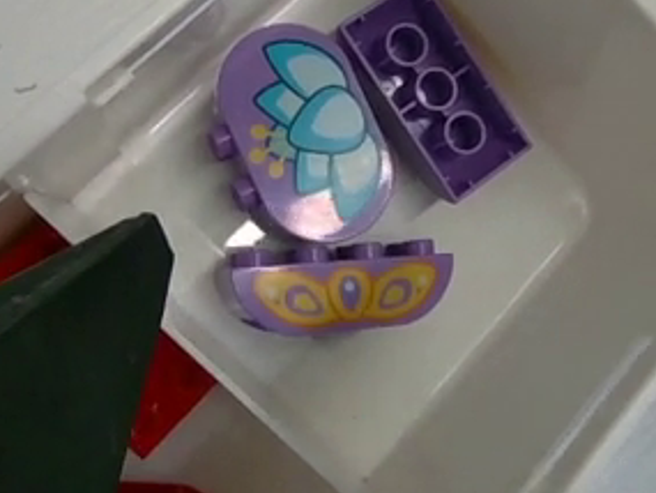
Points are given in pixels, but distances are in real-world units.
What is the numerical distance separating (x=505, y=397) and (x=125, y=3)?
160 mm

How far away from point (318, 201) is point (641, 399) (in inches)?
3.91

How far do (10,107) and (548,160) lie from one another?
0.166m

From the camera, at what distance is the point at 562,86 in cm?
26.2

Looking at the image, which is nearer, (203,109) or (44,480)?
(44,480)

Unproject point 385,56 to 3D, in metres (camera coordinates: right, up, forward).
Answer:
(0.017, 0.056, 0.263)

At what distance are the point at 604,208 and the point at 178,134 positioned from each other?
5.43 inches

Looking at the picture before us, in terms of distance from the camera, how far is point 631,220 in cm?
27.4

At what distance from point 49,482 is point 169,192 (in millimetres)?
161

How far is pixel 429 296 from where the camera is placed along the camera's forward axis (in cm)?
25.8

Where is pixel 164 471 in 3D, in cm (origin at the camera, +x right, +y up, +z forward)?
(-4.5, -6.3, 27.6)

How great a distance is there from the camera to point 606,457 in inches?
8.17

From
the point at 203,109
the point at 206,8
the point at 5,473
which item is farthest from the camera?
the point at 203,109

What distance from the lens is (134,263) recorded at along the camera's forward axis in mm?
144

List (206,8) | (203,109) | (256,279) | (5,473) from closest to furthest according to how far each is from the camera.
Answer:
1. (5,473)
2. (206,8)
3. (256,279)
4. (203,109)

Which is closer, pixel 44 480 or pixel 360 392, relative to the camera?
pixel 44 480

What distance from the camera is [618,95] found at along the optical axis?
0.803 ft

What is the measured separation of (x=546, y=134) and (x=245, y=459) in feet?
0.449

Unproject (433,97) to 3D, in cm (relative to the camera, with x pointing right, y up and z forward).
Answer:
(3.2, 4.5, 27.2)

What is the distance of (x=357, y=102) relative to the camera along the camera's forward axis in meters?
0.252

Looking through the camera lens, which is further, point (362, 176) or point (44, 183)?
point (362, 176)

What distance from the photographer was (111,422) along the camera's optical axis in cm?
13.7

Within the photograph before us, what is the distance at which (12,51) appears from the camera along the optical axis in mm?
269
